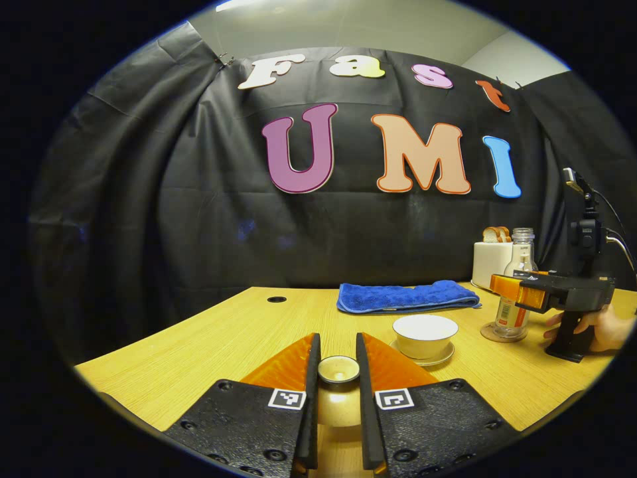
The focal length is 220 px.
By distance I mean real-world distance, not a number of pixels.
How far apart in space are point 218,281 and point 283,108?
0.731 metres

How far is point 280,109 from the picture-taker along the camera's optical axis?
0.635m

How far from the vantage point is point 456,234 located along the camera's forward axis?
0.591 m

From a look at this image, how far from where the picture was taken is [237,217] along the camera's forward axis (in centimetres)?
67.9

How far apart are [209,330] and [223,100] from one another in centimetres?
92.5

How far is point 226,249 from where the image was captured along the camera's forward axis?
0.678m

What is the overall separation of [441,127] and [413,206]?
0.374 metres

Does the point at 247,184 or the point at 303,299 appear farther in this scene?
the point at 247,184

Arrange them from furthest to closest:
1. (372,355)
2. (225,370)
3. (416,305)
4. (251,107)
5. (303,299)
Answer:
(251,107)
(303,299)
(416,305)
(225,370)
(372,355)

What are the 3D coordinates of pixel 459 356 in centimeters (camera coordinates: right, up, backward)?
(18.6, -18.1, -19.8)

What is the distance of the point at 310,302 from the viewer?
536 mm

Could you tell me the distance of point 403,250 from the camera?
622mm

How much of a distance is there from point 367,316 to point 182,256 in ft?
2.017

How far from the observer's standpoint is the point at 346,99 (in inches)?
23.75

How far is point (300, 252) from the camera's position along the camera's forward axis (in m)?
0.668

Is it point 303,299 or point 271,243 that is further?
point 271,243

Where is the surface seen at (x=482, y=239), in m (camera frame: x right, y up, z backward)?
(0.564, 0.000, -0.577)

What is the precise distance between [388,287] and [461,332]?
26.0 cm

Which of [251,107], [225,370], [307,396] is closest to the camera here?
[307,396]

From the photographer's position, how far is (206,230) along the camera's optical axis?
2.160 ft

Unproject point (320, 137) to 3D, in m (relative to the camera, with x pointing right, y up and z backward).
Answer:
(0.000, 0.324, -0.532)

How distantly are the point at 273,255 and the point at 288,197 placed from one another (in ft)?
0.714

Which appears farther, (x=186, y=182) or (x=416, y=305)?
(x=186, y=182)
